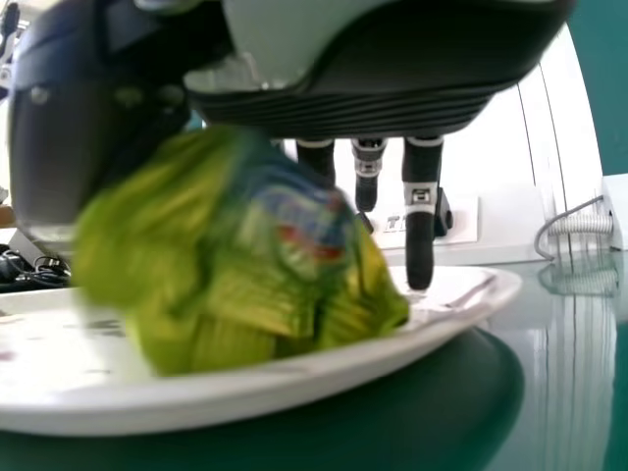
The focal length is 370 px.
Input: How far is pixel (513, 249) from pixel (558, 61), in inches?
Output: Measured point to point, pixel (513, 249) and pixel (558, 61) are 11.9 in apart.
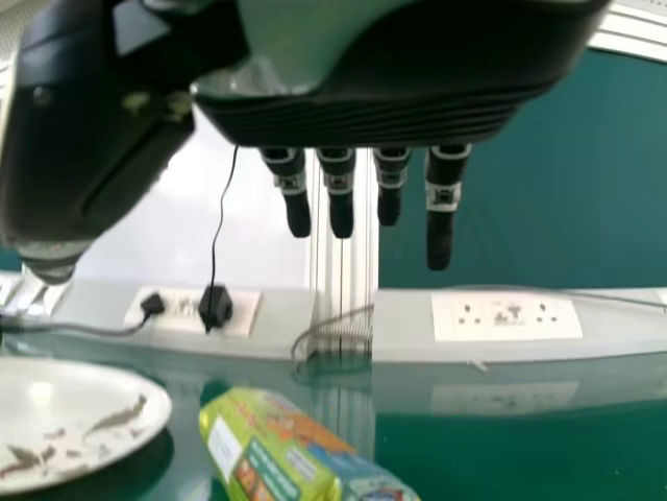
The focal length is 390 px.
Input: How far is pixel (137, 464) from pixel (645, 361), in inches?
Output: Measured point to point, pixel (137, 464) and pixel (645, 361) are 21.8 in apart.
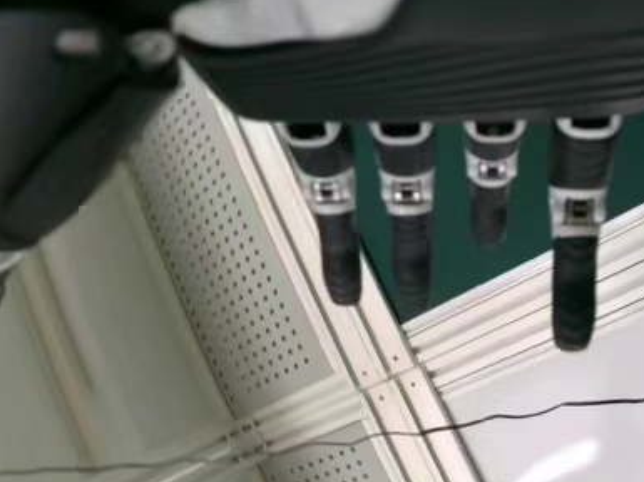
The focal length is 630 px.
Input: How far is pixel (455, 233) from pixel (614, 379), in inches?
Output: Measured point to point, pixel (455, 233) and pixel (614, 379) are 10.5 in apart.
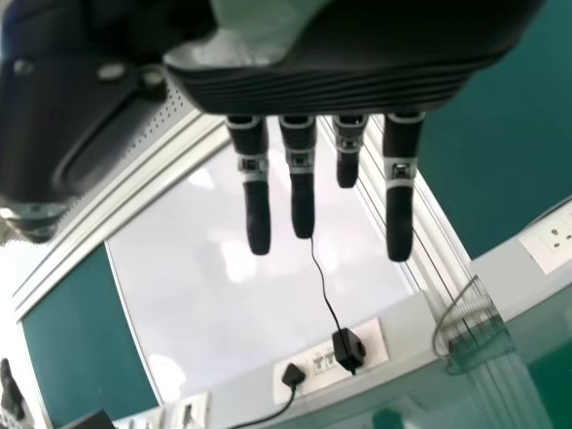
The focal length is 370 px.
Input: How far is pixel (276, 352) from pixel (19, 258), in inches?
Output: Measured point to point, pixel (276, 352) and pixel (19, 258) are 41.4 in apart.
